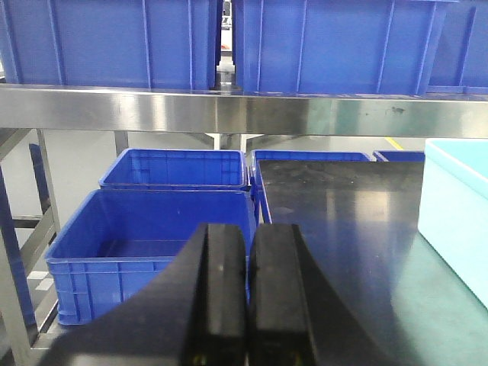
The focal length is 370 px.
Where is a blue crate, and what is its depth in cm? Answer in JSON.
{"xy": [139, 168], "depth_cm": 133.4}
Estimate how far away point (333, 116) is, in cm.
57.2
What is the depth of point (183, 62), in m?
0.585
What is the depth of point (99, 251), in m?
0.967
